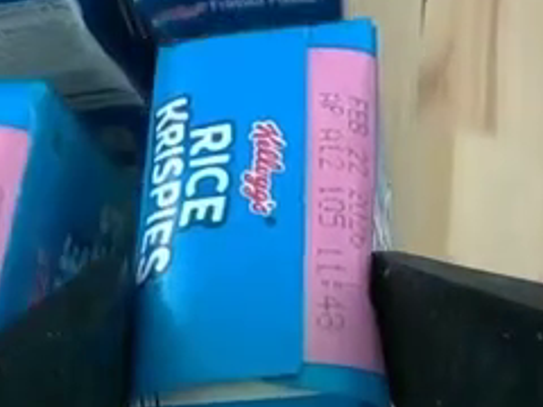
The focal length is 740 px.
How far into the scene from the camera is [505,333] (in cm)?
7.5

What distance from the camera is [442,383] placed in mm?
86

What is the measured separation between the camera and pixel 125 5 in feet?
0.51

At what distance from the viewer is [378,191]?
11.3 centimetres

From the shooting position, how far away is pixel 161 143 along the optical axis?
11.2 centimetres

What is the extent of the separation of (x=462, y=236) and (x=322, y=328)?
305 mm

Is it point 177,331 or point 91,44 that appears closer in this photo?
point 177,331

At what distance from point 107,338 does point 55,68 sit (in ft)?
0.28

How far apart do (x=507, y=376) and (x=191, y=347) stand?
4.1cm

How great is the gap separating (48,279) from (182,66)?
0.146ft

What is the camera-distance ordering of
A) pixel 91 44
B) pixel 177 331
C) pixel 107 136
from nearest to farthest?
pixel 177 331
pixel 91 44
pixel 107 136

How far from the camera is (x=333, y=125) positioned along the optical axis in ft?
0.36

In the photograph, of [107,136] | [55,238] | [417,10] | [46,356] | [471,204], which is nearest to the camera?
[46,356]

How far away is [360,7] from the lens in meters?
0.27

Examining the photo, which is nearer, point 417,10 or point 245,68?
point 245,68

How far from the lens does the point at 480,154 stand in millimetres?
401

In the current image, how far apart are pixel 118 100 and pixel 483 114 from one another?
282 millimetres

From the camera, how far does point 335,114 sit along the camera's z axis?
0.364ft

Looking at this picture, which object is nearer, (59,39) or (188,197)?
(188,197)

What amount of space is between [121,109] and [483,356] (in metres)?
0.12

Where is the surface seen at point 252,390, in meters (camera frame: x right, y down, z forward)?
(-0.003, 0.024, 0.095)

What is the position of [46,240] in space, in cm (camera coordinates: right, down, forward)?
(-4.0, 0.7, 12.6)

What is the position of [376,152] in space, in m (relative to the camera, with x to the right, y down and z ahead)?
(0.015, -0.008, 0.111)
